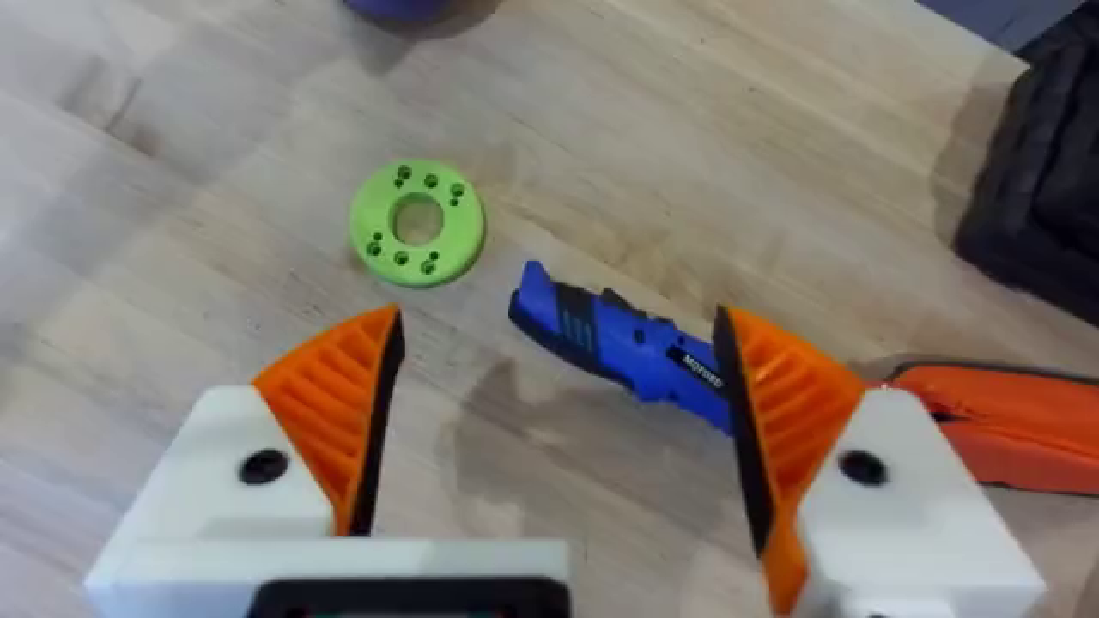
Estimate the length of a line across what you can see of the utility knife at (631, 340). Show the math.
Physical size ≈ 4.8 cm
Edges: (612, 380), (645, 314)
Size in the image = √((645 - 612)² + (380 - 314)²) = 74 px
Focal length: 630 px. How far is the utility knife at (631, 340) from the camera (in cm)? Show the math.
Depth = focal length × physical size / size in the image = 630 × 4.8 / 74 = 40.9 cm
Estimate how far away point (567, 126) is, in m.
0.463
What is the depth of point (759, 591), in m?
0.423
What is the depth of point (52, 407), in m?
0.410
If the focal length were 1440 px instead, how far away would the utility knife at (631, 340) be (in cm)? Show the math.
Depth = focal length × physical size / size in the image = 1440 × 4.8 / 74 = 93.4 cm
